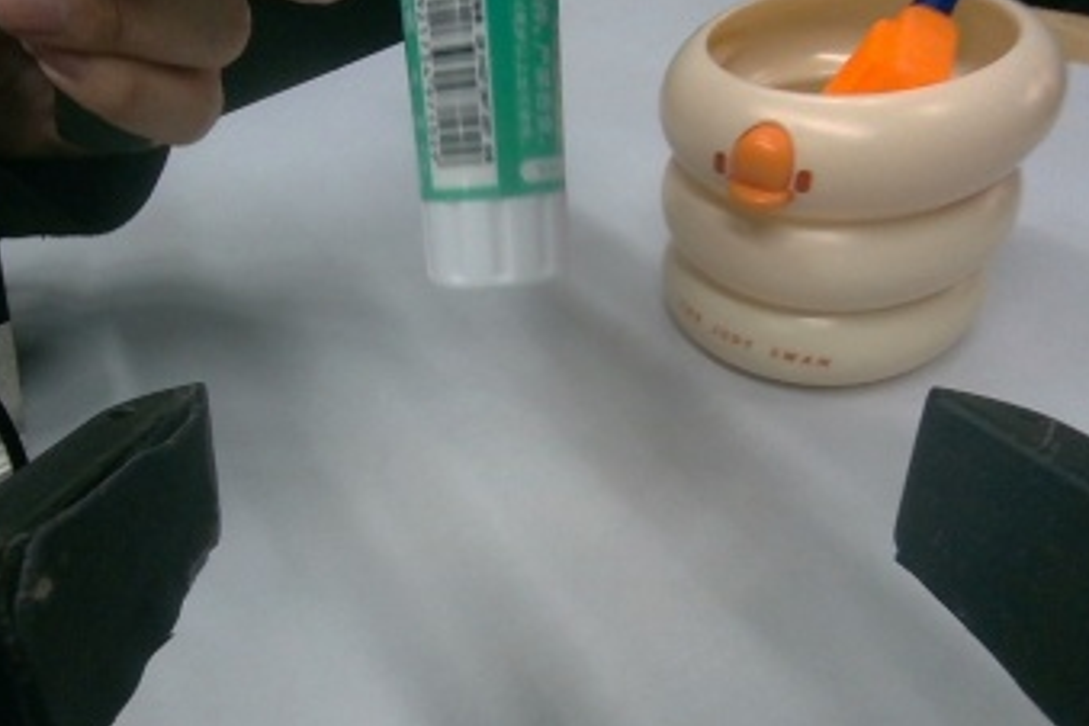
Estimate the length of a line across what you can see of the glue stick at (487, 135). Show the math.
Real size ≈ 2.3 cm
Opposite edges: (417, 138), (562, 132)
Size in the image = √((562 - 417)² + (138 - 132)²) = 145 px
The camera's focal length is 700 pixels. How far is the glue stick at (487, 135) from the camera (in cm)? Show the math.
Depth = focal length × real size / size in the image = 700 × 2.3 / 145 = 11.1 cm
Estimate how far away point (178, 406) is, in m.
0.080
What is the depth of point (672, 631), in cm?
18.6
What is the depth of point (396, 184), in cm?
38.2
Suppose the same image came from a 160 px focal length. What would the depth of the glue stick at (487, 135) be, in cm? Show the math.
Depth = focal length × real size / size in the image = 160 × 2.3 / 145 = 2.5 cm
